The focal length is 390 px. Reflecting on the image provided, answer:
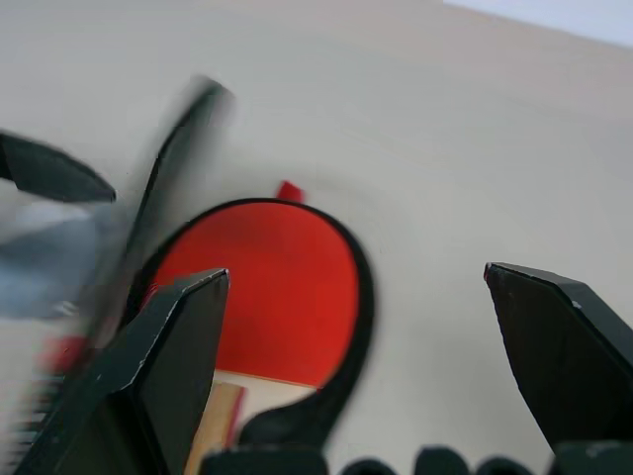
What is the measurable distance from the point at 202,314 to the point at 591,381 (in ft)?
0.241

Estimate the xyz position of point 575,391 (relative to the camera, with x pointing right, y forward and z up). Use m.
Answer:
(0.047, 0.069, -0.027)

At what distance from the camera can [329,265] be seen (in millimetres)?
284

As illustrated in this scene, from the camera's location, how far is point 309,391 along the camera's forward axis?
24.1 cm

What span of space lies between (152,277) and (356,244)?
15.1 centimetres

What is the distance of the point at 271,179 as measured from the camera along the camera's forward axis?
33.1cm

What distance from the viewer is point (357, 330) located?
0.861 ft

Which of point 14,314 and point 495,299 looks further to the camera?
point 14,314

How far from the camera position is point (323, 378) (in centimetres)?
24.4

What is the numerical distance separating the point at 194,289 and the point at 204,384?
0.071ft

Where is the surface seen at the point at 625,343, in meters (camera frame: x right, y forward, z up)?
(0.051, 0.063, -0.017)

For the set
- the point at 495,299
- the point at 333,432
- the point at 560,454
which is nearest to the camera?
the point at 560,454

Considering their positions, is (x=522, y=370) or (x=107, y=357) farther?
(x=522, y=370)

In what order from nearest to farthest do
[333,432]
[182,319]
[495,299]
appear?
[182,319], [495,299], [333,432]

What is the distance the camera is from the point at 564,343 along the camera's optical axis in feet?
0.235

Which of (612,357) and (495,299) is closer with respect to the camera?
(612,357)

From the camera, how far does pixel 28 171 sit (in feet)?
0.622

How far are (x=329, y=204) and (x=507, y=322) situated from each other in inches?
9.31

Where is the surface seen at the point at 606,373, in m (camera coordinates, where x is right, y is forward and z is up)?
(0.047, 0.062, -0.022)

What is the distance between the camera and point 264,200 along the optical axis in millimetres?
314

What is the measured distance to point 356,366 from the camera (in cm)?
25.0

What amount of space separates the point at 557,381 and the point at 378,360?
7.30 inches
